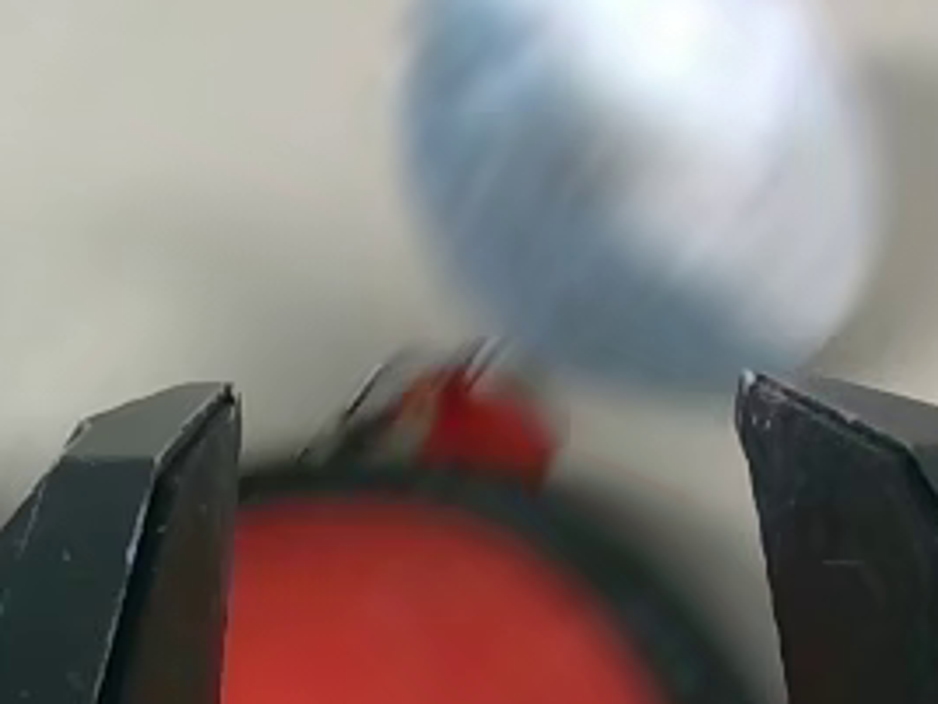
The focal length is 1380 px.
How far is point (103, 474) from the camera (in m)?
0.078
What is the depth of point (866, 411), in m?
0.087
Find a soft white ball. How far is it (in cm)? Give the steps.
Location: (638, 141)
Endpoints: (431, 229), (856, 87)
Size in the image = sqrt((856 - 431)^2 + (229 - 87)^2) = 448 px
Physical size: about 6.5 cm
Depth = focal length * physical size / size in the image = 1380 * 6.5 / 448 = 20.0 cm
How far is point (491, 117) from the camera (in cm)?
19.4
